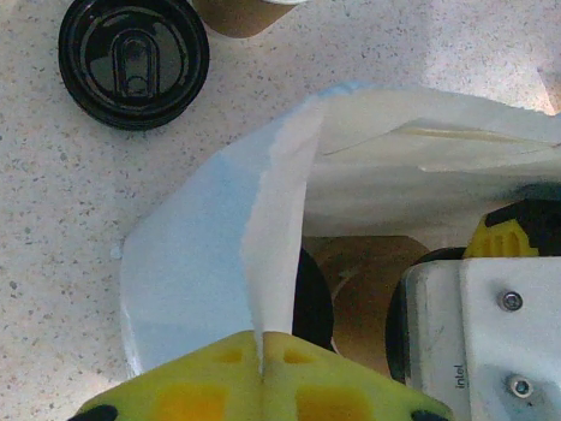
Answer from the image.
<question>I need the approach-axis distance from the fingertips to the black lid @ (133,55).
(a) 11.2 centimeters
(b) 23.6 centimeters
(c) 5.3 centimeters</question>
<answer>(b) 23.6 centimeters</answer>
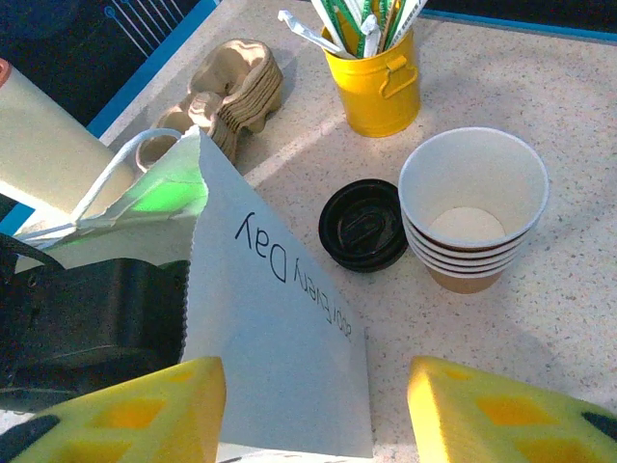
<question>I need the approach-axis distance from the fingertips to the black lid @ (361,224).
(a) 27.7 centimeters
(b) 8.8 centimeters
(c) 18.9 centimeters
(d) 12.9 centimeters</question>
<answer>(a) 27.7 centimeters</answer>
